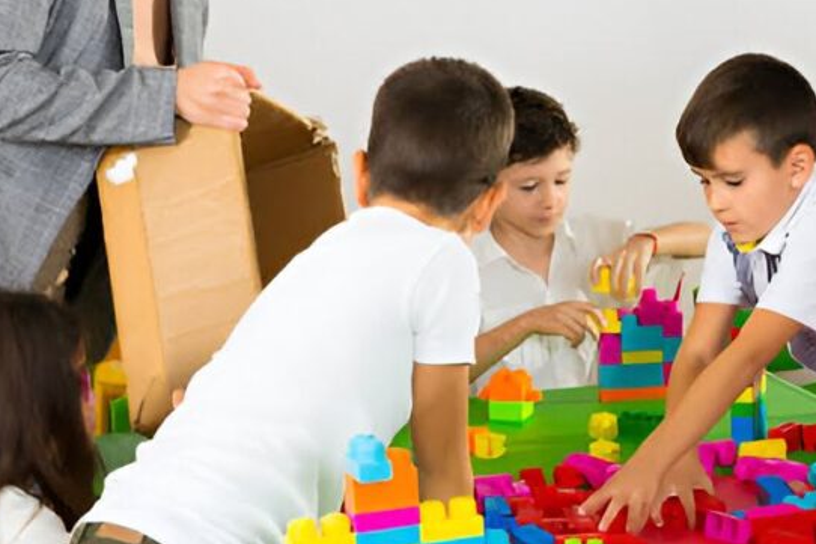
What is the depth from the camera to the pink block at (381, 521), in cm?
135.6
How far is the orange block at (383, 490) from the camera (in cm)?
135.9
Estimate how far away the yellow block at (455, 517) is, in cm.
138.5
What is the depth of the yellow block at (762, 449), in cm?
212.9
